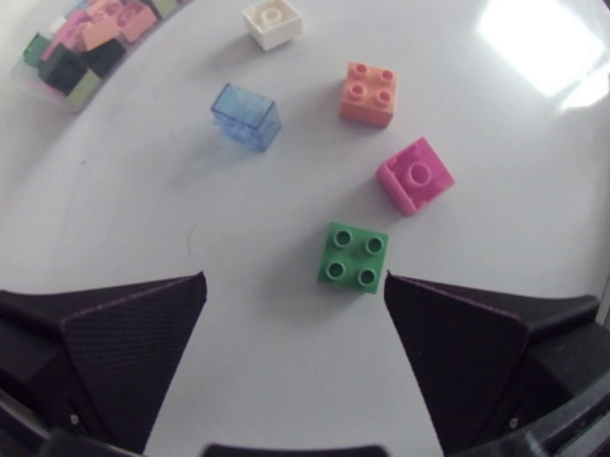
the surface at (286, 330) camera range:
159 millimeters
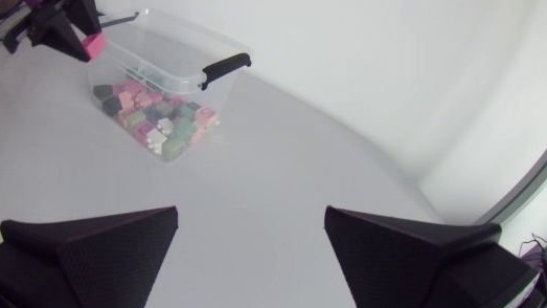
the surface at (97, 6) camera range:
677 millimeters
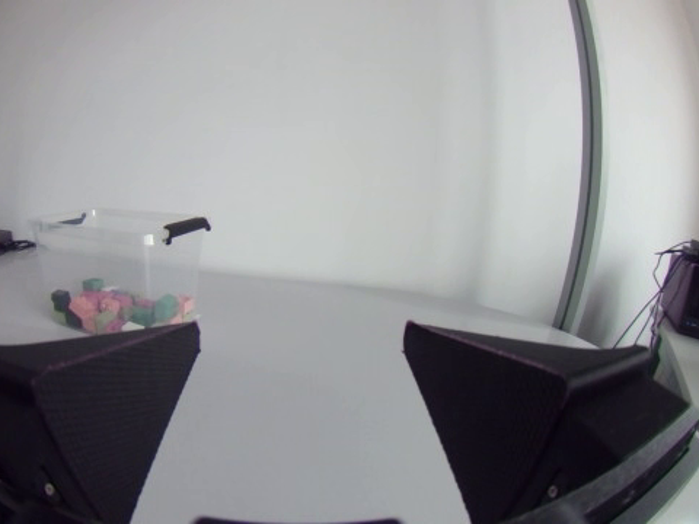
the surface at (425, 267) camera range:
832 millimeters
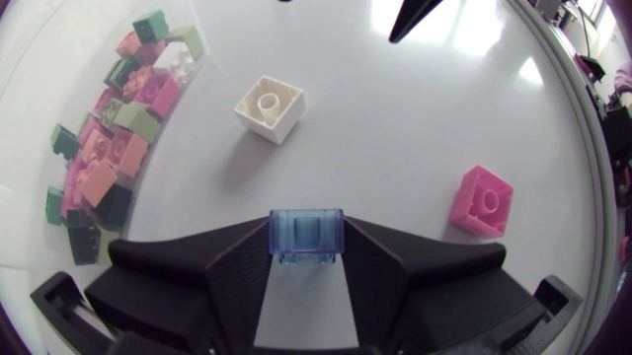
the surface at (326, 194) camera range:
127 millimeters
